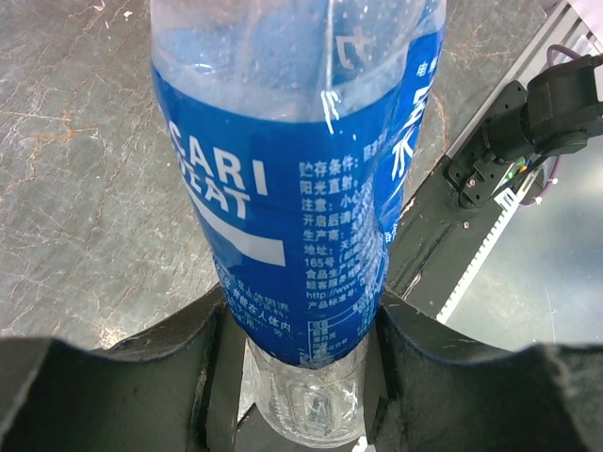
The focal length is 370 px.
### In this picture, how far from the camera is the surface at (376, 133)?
approximately 5.9cm

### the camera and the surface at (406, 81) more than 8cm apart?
no

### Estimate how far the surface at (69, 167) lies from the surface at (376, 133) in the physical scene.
approximately 35.4cm

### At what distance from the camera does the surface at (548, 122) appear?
approximately 38.4cm

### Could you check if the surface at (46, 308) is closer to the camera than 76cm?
yes

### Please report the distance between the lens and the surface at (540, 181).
approximately 52.2cm

